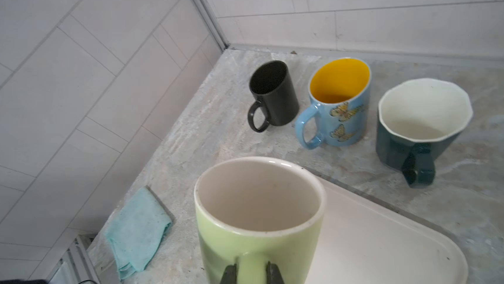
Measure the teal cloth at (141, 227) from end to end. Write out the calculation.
Physical size ≈ 15.8 cm
Edges: (115, 259), (161, 206)
Size in the image = sqrt((161 - 115)^2 + (259 - 206)^2) = 70 px
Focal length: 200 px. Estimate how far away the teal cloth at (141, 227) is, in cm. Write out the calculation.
Depth = focal length * physical size / size in the image = 200 * 15.8 / 70 = 45.1 cm
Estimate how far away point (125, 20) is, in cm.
50.0
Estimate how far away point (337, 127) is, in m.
0.316
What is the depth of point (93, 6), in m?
0.452
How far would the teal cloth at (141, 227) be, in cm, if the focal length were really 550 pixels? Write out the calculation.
Depth = focal length * physical size / size in the image = 550 * 15.8 / 70 = 124.1 cm
